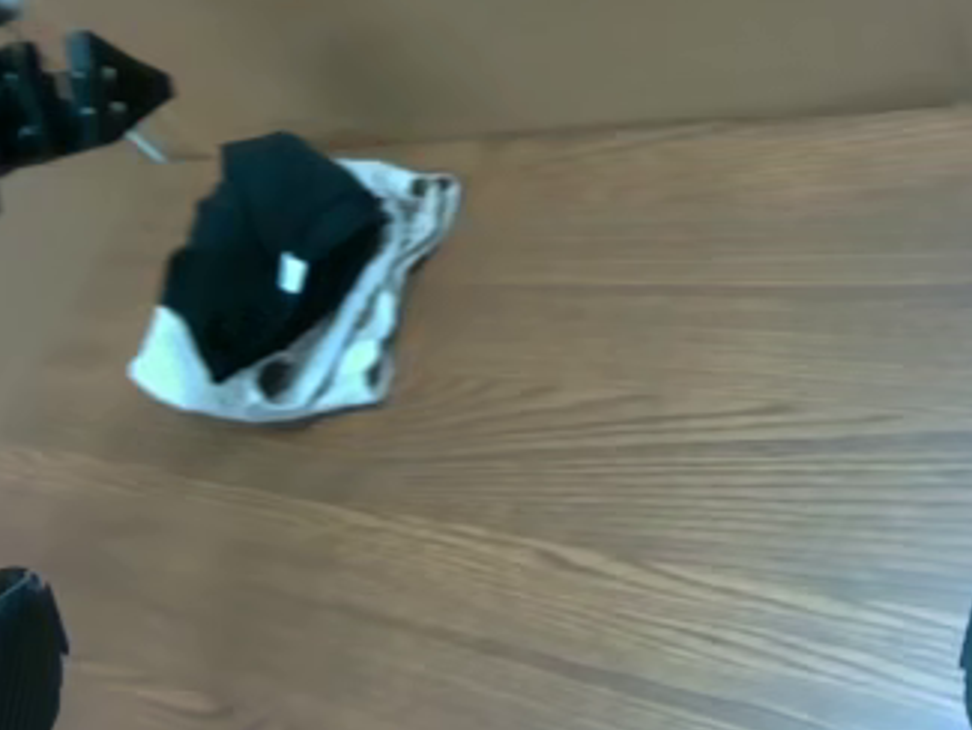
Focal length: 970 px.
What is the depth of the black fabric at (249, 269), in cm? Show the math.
Actual span ≈ 19.3 cm
Opposite edges: (199, 343), (327, 159)
Apparent span = sqrt((327 - 199)^2 + (343 - 159)^2) = 224 px
Distance from the camera = focal length * actual span / apparent span = 970 * 19.3 / 224 = 83.6 cm
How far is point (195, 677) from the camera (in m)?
0.75
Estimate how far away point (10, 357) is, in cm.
107.0
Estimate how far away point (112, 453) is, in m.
0.95
